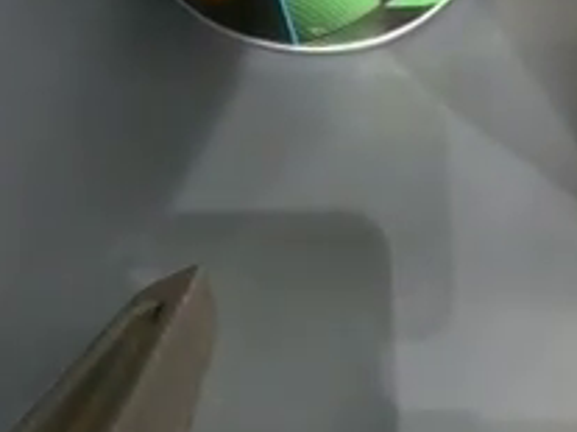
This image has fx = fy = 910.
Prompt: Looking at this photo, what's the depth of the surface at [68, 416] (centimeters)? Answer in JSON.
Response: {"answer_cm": 9.8}

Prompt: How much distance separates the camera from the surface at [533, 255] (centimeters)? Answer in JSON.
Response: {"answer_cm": 14.5}

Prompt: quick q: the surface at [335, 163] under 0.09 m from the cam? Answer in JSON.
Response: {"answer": false}

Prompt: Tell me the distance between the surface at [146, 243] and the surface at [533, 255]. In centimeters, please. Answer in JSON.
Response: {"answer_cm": 6.2}

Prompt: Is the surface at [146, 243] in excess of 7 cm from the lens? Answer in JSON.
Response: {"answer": true}

